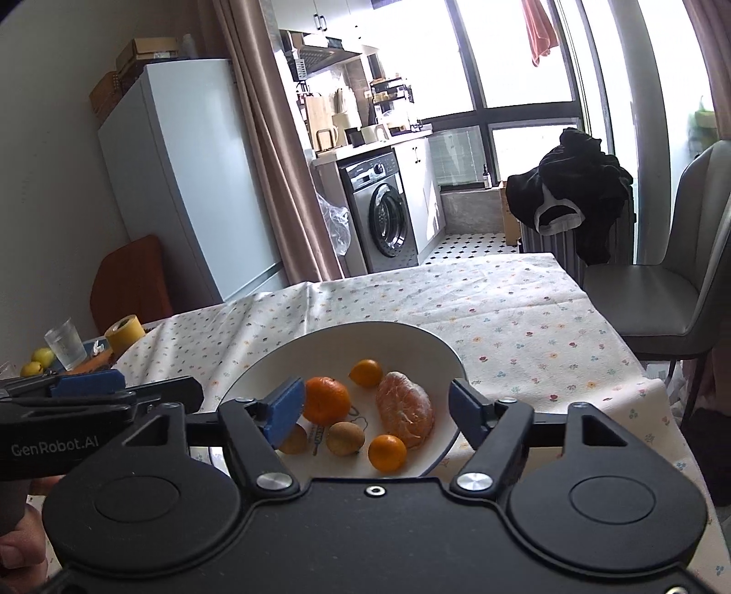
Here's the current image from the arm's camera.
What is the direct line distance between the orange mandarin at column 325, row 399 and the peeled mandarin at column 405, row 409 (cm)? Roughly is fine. 6 centimeters.
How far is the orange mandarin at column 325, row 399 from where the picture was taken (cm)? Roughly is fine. 25 centimeters.
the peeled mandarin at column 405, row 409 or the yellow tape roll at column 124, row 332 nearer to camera The peeled mandarin.
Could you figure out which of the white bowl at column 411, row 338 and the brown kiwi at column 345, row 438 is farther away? The white bowl.
